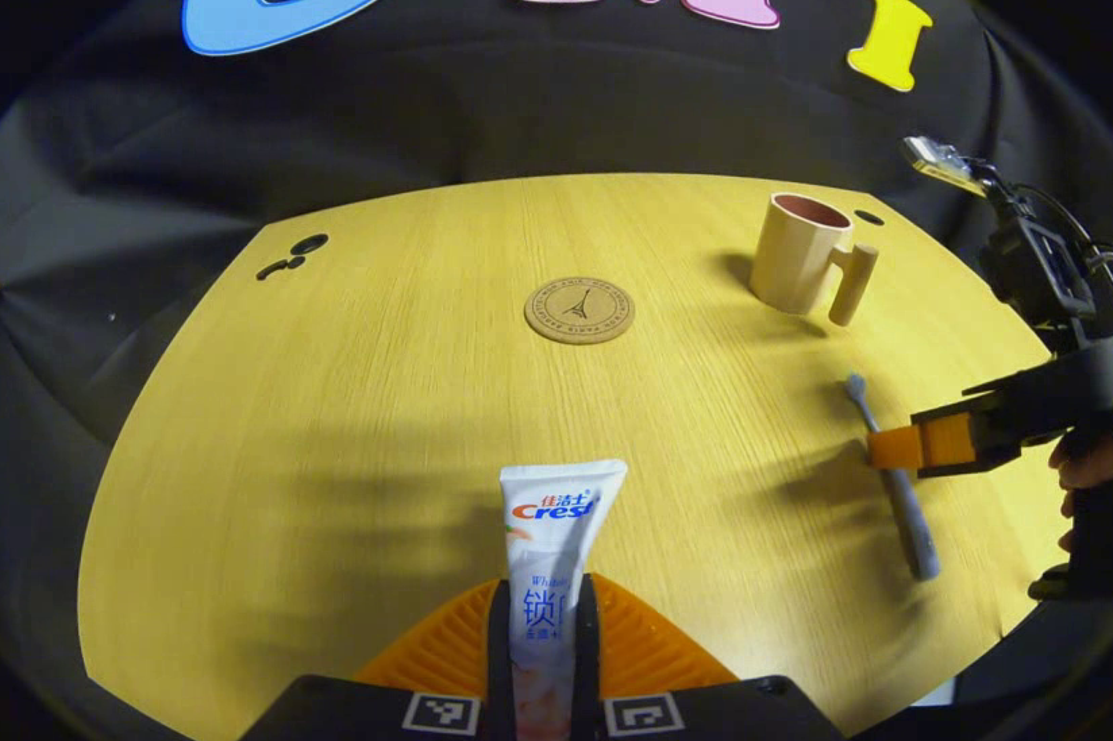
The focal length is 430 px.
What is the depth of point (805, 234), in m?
0.28
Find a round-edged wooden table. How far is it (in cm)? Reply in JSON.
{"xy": [334, 439], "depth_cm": 27.4}
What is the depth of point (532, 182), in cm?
55.8
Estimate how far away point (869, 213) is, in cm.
51.8
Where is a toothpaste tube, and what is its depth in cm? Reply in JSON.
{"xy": [557, 535], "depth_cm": 14.3}
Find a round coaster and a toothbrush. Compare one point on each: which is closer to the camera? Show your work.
Round coaster: at (578, 309), depth: about 35.5 cm
Toothbrush: at (894, 481), depth: about 22.7 cm
Compare the depths: 22.7 < 35.5
Closer to the camera: toothbrush
